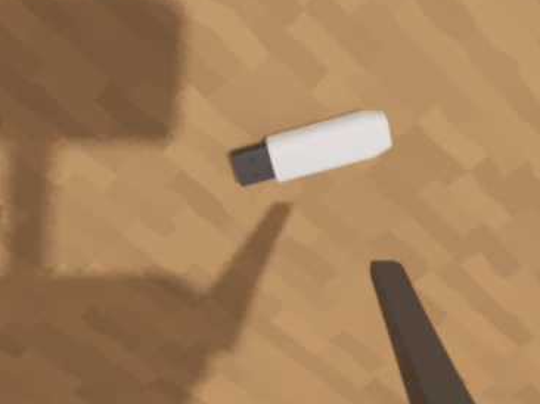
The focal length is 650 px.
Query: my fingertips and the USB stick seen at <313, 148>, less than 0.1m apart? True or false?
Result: True
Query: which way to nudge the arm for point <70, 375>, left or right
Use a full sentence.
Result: Point <70, 375> lies to the gripper's left.
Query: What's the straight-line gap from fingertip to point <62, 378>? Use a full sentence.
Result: Point <62, 378> is located 0.142m from the end effector's fingertips.
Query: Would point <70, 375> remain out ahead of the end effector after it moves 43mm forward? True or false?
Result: True
